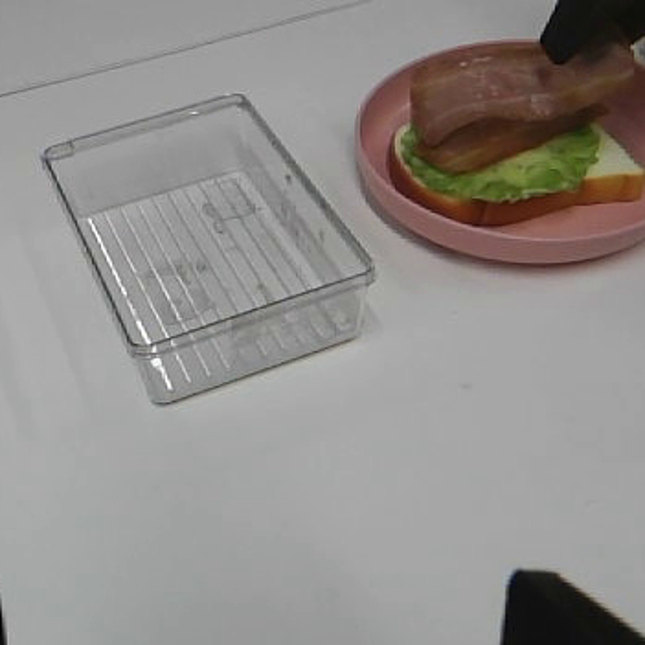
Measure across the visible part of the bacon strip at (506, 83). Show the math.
Actual size ≈ 13.0 cm
Edge pixels: (412, 105), (632, 54)
Apparent size = √((632 − 412)² + (105 − 54)²) = 226 px
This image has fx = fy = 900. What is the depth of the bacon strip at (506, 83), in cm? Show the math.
Depth = focal length × actual size / apparent size = 900 × 13.0 / 226 = 51.8 cm
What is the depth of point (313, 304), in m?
0.458
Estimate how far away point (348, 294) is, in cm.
46.4
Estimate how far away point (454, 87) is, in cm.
53.3
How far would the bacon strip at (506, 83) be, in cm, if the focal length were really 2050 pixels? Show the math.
Depth = focal length × actual size / apparent size = 2050 × 13.0 / 226 = 117.9 cm
